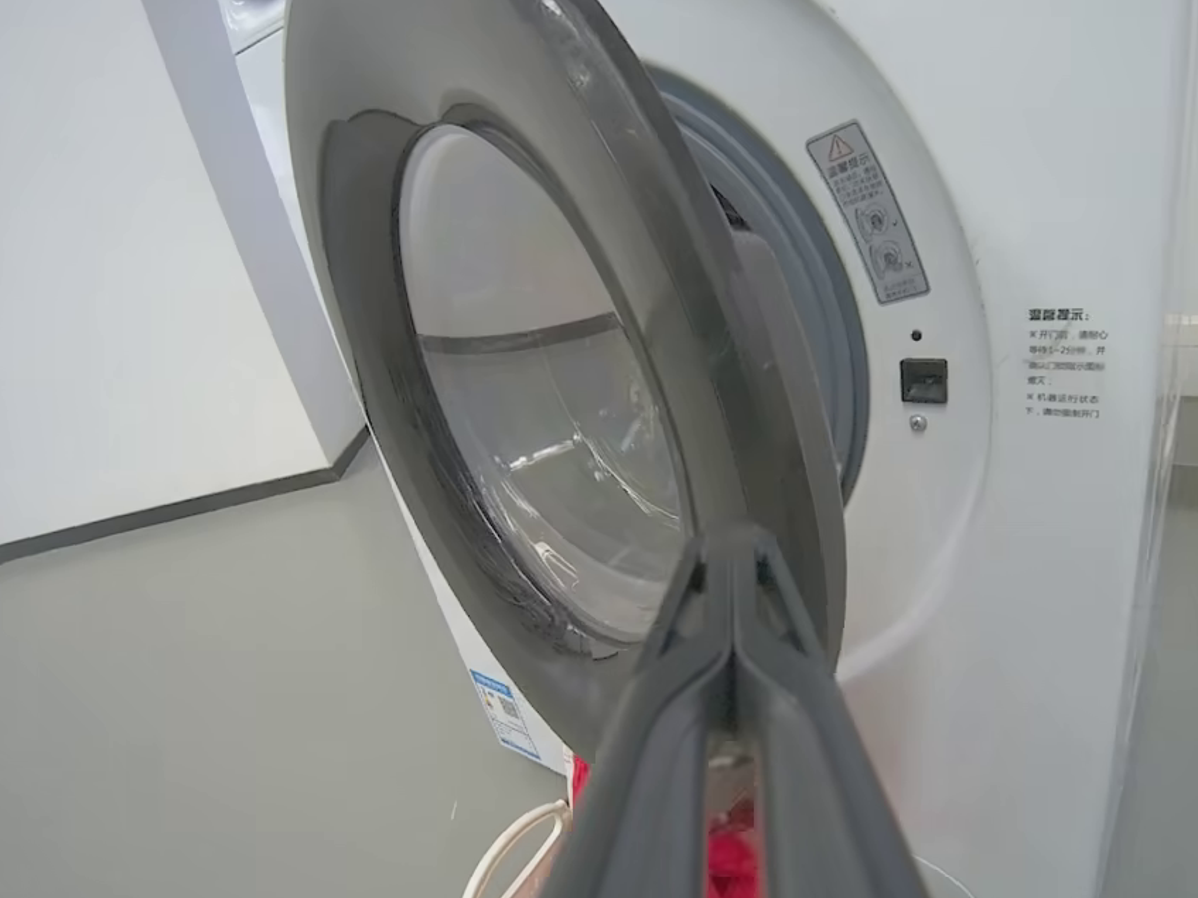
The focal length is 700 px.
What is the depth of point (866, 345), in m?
0.343
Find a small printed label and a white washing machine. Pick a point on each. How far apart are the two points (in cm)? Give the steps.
Small printed label: pixel (843, 157), depth ≈ 30.8 cm
White washing machine: pixel (743, 178), depth ≈ 33.5 cm
Gap across the image ≈ 4.3 cm
Depth gap = 33.5 − 30.8 = 2.7 cm
Straight-line distance = √(gap across the image² + depth gap²) = √(4.3² + 2.7²) = 5.1 cm
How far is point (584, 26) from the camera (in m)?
0.166
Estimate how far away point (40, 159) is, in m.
1.158
